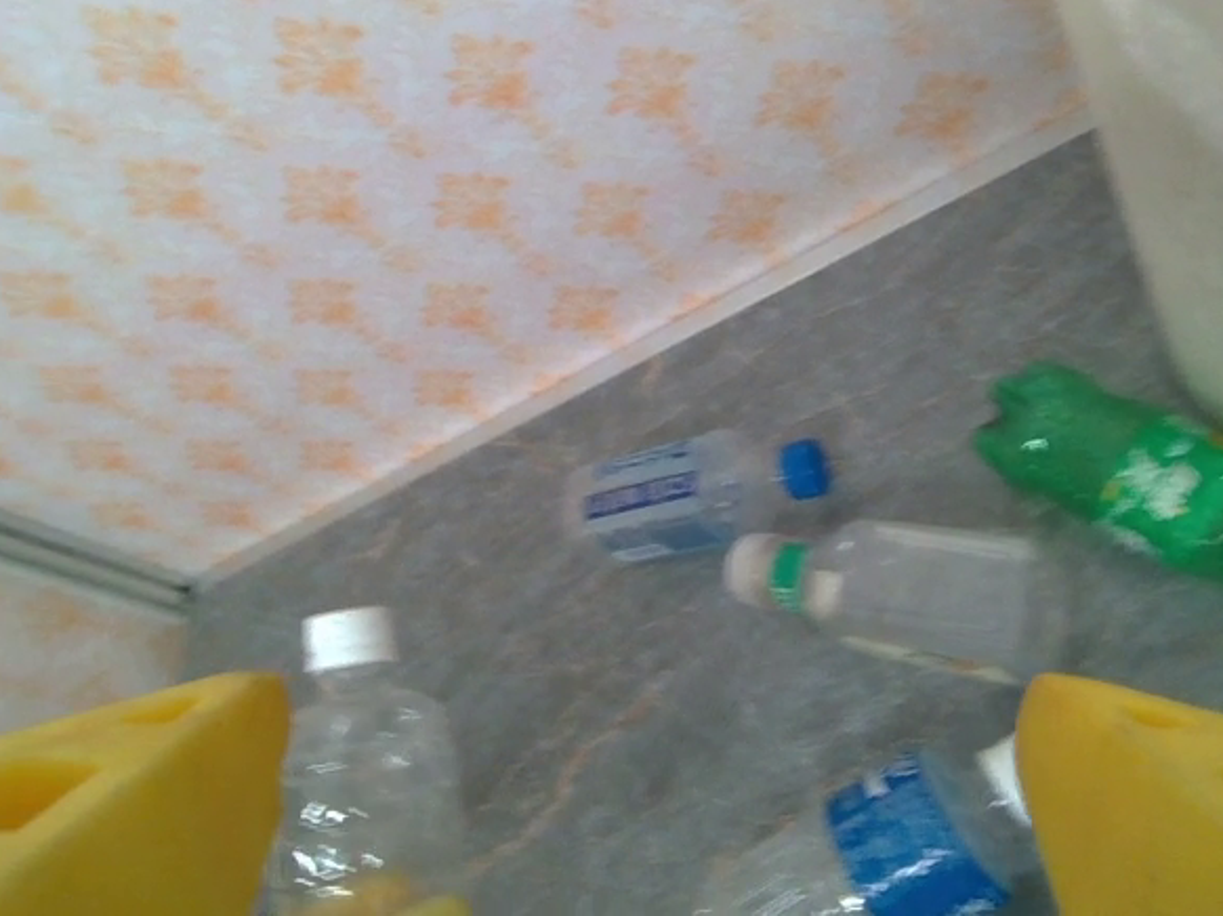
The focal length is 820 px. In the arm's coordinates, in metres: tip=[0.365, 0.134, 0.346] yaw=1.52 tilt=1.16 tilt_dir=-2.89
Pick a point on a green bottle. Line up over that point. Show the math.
Green bottle: at (1188, 496)
Going straight down, the gripper lands at: (1131, 904)
Error right in the picture ≈ 0.069 m
Error up in the picture ≈ 0.132 m
Picture right, in the arm's axes = (cos(yaw), sin(yaw)) = (cos(1.52), sin(1.52)) = (0.051, 0.999)
Picture up, in the arm's axes = (-sin(yaw), cos(yaw)) = (-0.999, 0.051)
Move = error right × picture right + error up × picture up = 0.069 × (0.051, 0.999) + 0.132 × (-0.999, 0.051) = (-0.128, 0.076) m
Goal = tip + move = (0.365, 0.134) + (-0.128, 0.076) = (0.237, 0.210) m
Length of the move = √((-0.128)² + 0.076²) = 0.149 m
Lined up before moving (within 0.02 m)? 0.149 ≥ 0.02, so no
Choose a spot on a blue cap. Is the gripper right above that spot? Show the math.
Blue cap: at (805, 473)
Going straight down, the gripper lands at: (1131, 904)
Error right in the picture ≈ -0.094 m
Error up in the picture ≈ 0.202 m
Picture right, in the arm's axes = (cos(yaw), sin(yaw)) = (cos(1.52), sin(1.52)) = (0.051, 0.999)
Picture up, in the arm's axes = (-sin(yaw), cos(yaw)) = (-0.999, 0.051)
Move = error right × picture right + error up × picture up = -0.094 × (0.051, 0.999) + 0.202 × (-0.999, 0.051) = (-0.207, -0.084) m
Goal = tip + move = (0.365, 0.134) + (-0.207, -0.084) = (0.158, 0.050) m
Length of the move = √((-0.207)² + (-0.084)²) = 0.223 m
Lined up (within 0.02 m)? 0.223 ≥ 0.02, so no
